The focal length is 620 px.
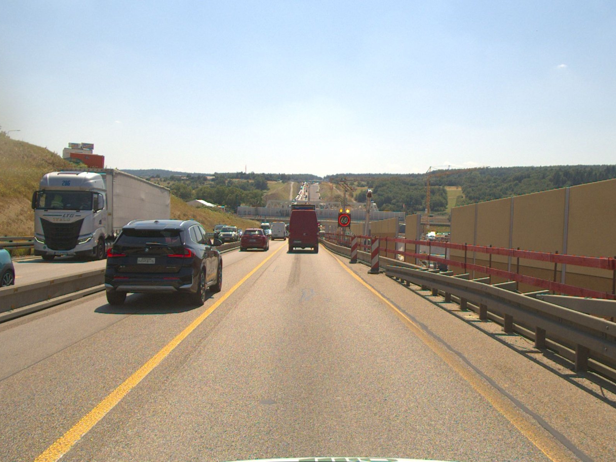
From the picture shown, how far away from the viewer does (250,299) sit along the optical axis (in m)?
13.2

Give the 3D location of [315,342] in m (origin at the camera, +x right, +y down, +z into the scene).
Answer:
(0.11, 1.42, 8.32)

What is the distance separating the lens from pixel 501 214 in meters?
25.4

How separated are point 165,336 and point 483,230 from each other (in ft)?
71.2

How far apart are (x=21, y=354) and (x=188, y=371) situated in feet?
7.31

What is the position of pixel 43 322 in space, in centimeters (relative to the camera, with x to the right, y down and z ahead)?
(-420, 139, 992)

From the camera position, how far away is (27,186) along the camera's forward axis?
5054 centimetres

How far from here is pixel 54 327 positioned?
30.9 feet

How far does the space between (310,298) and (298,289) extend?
2194mm

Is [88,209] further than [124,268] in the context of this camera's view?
Yes

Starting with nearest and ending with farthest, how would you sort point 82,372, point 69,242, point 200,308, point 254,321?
point 82,372 → point 254,321 → point 200,308 → point 69,242

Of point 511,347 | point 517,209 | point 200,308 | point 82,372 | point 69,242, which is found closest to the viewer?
point 82,372

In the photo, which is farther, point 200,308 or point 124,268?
point 200,308

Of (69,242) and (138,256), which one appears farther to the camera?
(69,242)

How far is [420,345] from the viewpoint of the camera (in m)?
8.17

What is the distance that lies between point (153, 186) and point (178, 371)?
32.4 m

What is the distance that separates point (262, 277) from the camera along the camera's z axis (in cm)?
1940

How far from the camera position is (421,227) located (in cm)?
4413

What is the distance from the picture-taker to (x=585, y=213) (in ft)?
58.5

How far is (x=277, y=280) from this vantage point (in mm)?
18216

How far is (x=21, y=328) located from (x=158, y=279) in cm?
225

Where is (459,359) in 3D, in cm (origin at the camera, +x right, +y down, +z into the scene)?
(178, 145, 731)

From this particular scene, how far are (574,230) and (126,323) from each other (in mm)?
13902
